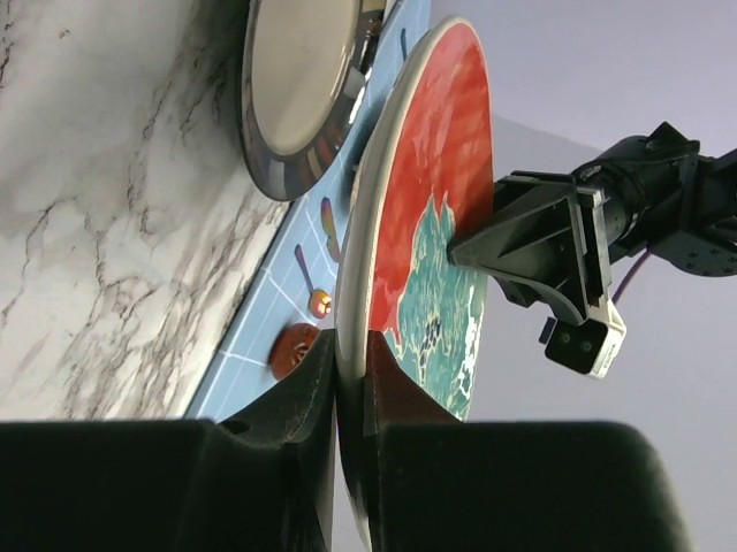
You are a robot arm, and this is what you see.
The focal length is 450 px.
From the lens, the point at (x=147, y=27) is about 19.3 cm away.
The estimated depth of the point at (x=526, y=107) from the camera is 78.2 cm.
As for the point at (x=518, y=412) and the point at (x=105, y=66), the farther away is the point at (x=518, y=412).
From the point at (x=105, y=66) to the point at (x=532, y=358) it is 67.4 cm.
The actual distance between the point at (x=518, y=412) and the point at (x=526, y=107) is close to 51.4 cm.
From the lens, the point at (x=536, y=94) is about 75.0 cm away.
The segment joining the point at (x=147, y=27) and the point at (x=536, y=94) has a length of 69.9 cm.
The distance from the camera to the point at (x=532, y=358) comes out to 70.9 cm.
